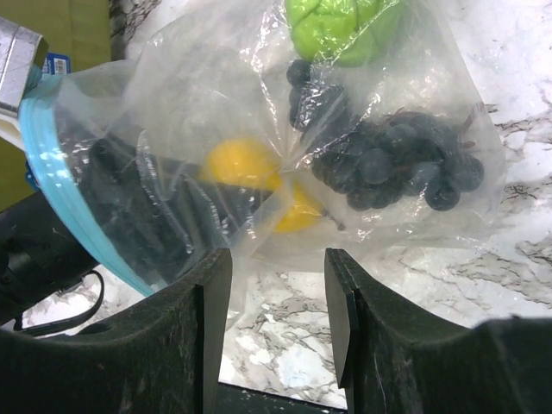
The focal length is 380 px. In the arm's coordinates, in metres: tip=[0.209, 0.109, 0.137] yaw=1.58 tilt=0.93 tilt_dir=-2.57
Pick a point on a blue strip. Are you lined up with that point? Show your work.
Blue strip: pixel (45, 155)
Going straight down, the gripper lands at: (393, 215)
Gap right in the image ~ -0.102 m
Gap up in the image ~ 0.041 m
Image right, in the arm's axes = (cos(yaw), sin(yaw)) = (cos(1.58), sin(1.58)) = (-0.009, 1.000)
Image up, in the arm's axes = (-sin(yaw), cos(yaw)) = (-1.000, -0.009)
Move = gap right * image right + gap up * image up = -0.102 * (-0.009, 1.000) + 0.041 * (-1.000, -0.009) = (-0.040, -0.102) m
New position = tip + move = (0.209, 0.109) + (-0.040, -0.102) = (0.169, 0.007) m
Length of the move = sqrt((-0.040)**2 + (-0.102)**2) = 0.110 m
Lined up (within 0.02 m)? 0.110 >= 0.02, so no
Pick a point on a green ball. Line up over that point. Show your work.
Green ball: pixel (342, 29)
Going straight down, the gripper lands at: (393, 215)
Gap right in the image ~ -0.010 m
Gap up in the image ~ 0.107 m
Image right, in the arm's axes = (cos(yaw), sin(yaw)) = (cos(1.58), sin(1.58)) = (-0.009, 1.000)
Image up, in the arm's axes = (-sin(yaw), cos(yaw)) = (-1.000, -0.009)
Move = gap right * image right + gap up * image up = -0.010 * (-0.009, 1.000) + 0.107 * (-1.000, -0.009) = (-0.107, -0.011) m
New position = tip + move = (0.209, 0.109) + (-0.107, -0.011) = (0.102, 0.098) m
Length of the move = sqrt((-0.107)**2 + (-0.011)**2) = 0.108 m
Lined up to begin with (within 0.02 m)? 0.108 >= 0.02, so no
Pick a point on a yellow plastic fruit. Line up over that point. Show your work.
Yellow plastic fruit: pixel (241, 163)
Going straight down, the gripper lands at: (393, 215)
Gap right in the image ~ -0.056 m
Gap up in the image ~ 0.037 m
Image right, in the arm's axes = (cos(yaw), sin(yaw)) = (cos(1.58), sin(1.58)) = (-0.009, 1.000)
Image up, in the arm's axes = (-sin(yaw), cos(yaw)) = (-1.000, -0.009)
Move = gap right * image right + gap up * image up = -0.056 * (-0.009, 1.000) + 0.037 * (-1.000, -0.009) = (-0.036, -0.056) m
New position = tip + move = (0.209, 0.109) + (-0.036, -0.056) = (0.173, 0.053) m
Length of the move = sqrt((-0.036)**2 + (-0.056)**2) = 0.067 m
Lined up to begin with (within 0.02 m)? 0.067 >= 0.02, so no
